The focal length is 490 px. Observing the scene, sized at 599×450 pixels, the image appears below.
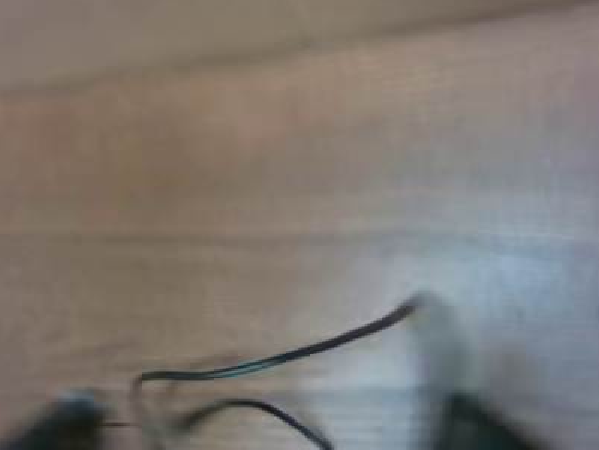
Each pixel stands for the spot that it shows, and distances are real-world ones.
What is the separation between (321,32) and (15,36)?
0.904 ft

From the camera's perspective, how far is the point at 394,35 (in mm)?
381

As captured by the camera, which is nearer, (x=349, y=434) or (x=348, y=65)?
(x=349, y=434)

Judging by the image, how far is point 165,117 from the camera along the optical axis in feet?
1.47

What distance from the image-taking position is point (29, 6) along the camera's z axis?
387 mm

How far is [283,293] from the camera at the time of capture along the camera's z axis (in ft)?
1.20

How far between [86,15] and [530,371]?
417 mm

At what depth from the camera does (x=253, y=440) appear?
0.35 metres

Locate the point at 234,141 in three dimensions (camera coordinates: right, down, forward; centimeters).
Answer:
(-5.6, -7.0, 41.4)

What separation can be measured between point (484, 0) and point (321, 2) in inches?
4.41

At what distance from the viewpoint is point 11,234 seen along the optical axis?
48.9 centimetres

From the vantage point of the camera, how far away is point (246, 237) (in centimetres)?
38.8

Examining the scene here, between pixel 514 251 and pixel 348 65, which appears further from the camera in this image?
pixel 348 65

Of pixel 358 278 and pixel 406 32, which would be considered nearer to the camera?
pixel 358 278

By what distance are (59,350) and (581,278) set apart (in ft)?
1.38

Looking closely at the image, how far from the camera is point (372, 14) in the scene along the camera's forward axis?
1.189ft

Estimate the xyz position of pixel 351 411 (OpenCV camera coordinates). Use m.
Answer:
(0.035, 0.126, 0.326)
